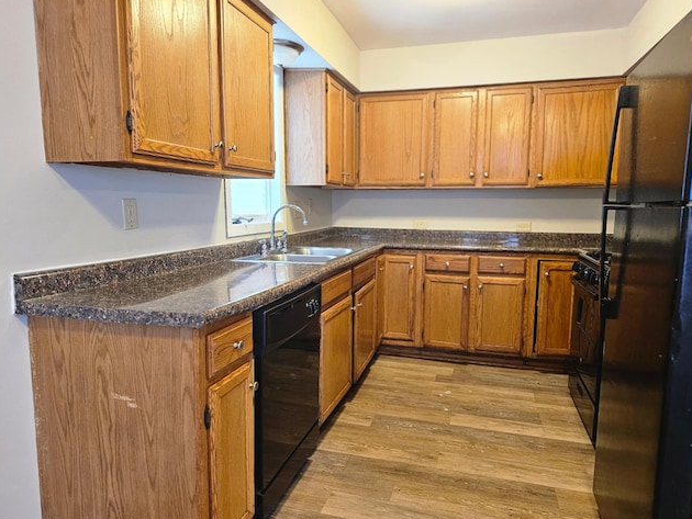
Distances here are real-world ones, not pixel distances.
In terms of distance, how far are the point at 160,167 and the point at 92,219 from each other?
0.99ft

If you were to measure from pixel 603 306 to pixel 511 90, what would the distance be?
230 cm

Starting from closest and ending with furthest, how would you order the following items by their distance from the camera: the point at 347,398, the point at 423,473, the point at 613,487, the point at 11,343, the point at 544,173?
the point at 11,343 → the point at 613,487 → the point at 423,473 → the point at 347,398 → the point at 544,173

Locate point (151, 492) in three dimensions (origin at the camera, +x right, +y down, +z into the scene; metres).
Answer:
(-0.58, 0.69, 1.34)

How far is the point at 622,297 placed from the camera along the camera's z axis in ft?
5.24

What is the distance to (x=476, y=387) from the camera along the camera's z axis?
3059 mm

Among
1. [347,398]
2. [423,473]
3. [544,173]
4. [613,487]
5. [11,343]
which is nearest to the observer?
[11,343]

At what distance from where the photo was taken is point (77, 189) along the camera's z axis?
153 cm

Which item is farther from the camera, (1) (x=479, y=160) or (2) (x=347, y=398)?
(1) (x=479, y=160)

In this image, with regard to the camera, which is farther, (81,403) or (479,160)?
(479,160)

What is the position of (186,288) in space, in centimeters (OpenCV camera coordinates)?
(-57, 10, 162)

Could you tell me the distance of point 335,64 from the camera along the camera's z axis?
3.14 meters

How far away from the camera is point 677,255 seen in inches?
46.2

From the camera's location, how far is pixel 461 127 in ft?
11.8

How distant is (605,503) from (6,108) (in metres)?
2.43

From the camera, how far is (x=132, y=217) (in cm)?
176

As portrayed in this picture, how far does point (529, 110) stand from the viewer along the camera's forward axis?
11.3 feet

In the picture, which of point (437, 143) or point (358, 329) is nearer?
point (358, 329)

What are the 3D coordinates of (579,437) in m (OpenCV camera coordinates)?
(1.26, 0.96, 2.42)

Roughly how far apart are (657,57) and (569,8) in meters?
1.91

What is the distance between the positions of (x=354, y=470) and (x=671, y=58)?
198 centimetres

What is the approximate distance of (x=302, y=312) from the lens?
188 centimetres

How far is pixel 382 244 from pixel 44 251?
2425 mm
